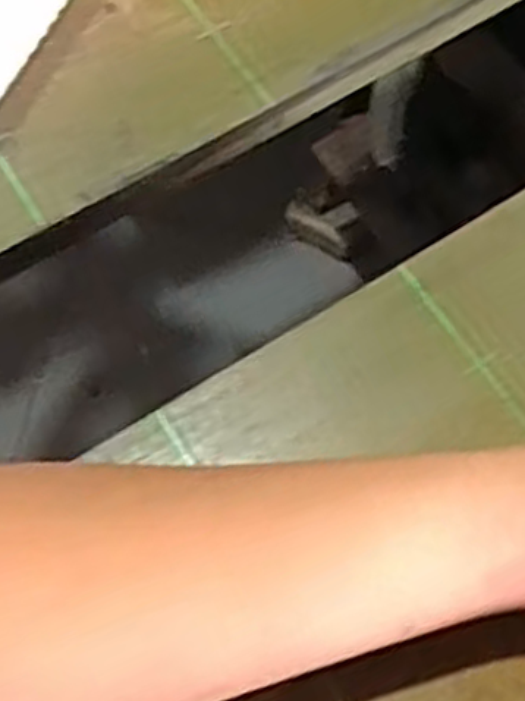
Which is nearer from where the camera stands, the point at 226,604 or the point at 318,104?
the point at 226,604

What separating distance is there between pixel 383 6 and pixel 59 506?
264 millimetres

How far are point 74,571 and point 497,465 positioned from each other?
11.8cm

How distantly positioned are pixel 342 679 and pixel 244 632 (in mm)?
52

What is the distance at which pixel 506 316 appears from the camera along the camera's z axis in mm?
354

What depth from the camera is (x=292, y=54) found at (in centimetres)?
41.3

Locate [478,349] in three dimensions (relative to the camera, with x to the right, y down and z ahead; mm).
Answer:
(77, 0, 348)

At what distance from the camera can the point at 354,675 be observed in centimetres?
30.3

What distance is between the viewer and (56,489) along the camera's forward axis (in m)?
0.274

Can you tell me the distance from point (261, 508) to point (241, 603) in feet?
0.085

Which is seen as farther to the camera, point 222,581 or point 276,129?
point 276,129

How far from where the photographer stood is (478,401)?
0.338m

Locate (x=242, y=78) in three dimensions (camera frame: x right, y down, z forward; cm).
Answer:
(-0.8, -11.3, 40.8)

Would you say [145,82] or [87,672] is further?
[145,82]

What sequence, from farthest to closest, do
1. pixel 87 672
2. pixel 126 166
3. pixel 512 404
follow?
pixel 126 166 → pixel 512 404 → pixel 87 672

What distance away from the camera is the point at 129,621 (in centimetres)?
26.2

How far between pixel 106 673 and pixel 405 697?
95mm

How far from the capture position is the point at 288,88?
406 millimetres

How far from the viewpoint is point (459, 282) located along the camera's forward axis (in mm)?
359

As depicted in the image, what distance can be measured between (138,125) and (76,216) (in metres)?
0.050

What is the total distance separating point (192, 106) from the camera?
0.405 metres

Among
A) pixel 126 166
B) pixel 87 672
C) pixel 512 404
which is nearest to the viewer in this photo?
pixel 87 672

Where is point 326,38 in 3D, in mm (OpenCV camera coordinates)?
(27, -133, 415)
